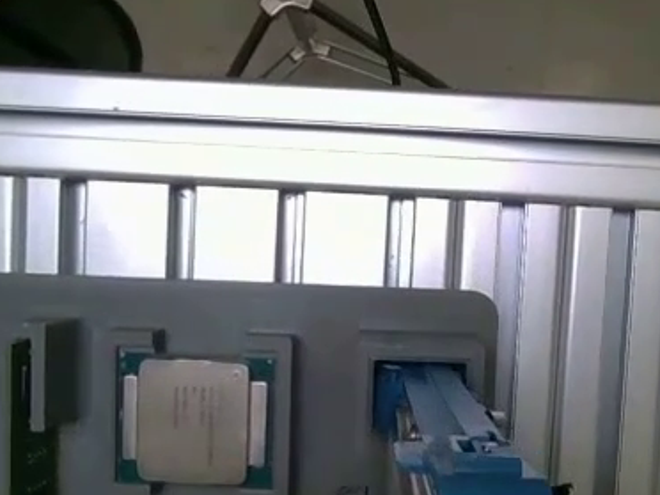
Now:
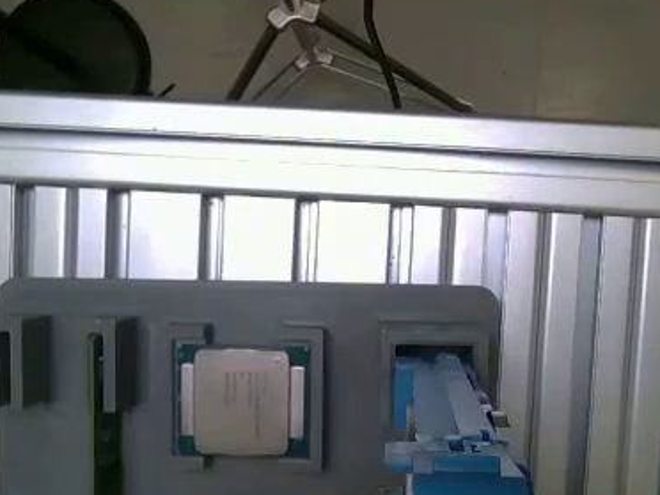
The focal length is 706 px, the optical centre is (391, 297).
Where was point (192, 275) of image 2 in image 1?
[155, 275]
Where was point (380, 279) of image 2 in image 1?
[371, 282]
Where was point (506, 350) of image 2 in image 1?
[522, 367]
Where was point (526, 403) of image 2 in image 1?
[544, 427]
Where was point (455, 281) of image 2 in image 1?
[462, 285]
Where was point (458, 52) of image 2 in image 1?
[461, 44]
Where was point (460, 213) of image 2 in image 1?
[469, 207]
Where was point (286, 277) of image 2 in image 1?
[263, 278]
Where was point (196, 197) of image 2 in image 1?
[163, 188]
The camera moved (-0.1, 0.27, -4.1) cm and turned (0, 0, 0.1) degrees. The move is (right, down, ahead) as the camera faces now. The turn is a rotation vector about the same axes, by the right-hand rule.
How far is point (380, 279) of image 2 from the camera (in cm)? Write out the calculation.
In image 1: (371, 282)
Lens distortion: small
Without the rotation = (371, 282) rotated by (0, 0, -0.1) degrees = (371, 282)
Disparity in x = 371 - 380 = -9 px, too small to triangulate
Estimated depth ≈ 29.6 cm
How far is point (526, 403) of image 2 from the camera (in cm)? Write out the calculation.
In image 1: (544, 427)
Lens distortion: small
Without the rotation = (544, 427) rotated by (0, 0, -0.1) degrees = (544, 427)
Disparity in y = 427 - 403 = 24 px
Pixels from centre = 427 - 297 = 130 px
Depth = (focal length * move down - pixels from centre * move ahead) / disparity = (706 * 0.27 - 130 * (-4.1)) / 24 = (190.62 - (-533)) / 24 = 723.62 / 24 = 30.2 cm
